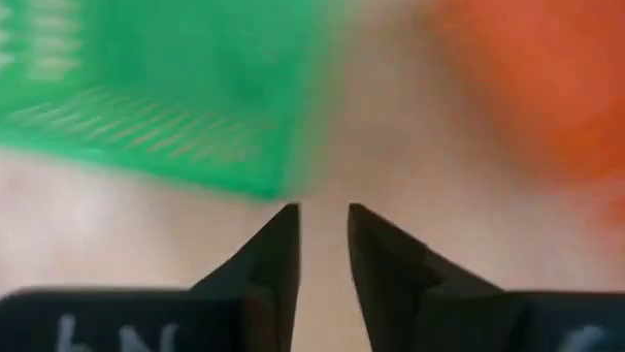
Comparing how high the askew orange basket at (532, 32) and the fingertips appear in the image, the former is higher.
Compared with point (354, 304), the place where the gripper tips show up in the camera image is higher.
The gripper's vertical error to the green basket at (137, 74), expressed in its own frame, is 4.3 cm up.
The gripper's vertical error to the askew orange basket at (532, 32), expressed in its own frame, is 5.9 cm up.
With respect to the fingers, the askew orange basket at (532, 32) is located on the right.
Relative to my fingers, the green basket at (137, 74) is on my left.
